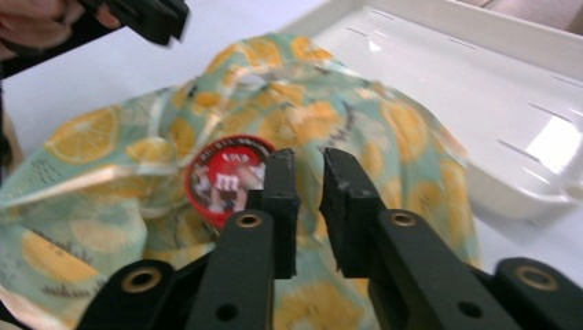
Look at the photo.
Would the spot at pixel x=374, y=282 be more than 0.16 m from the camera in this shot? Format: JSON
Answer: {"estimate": false}
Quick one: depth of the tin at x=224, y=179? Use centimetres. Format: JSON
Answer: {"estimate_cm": 18.4}
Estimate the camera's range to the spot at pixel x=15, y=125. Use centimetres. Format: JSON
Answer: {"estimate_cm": 35.8}
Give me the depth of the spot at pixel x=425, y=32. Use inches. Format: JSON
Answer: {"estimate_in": 15.0}
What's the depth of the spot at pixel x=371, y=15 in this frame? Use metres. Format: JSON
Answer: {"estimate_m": 0.419}
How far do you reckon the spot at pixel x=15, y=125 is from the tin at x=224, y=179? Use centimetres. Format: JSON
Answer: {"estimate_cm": 34.3}
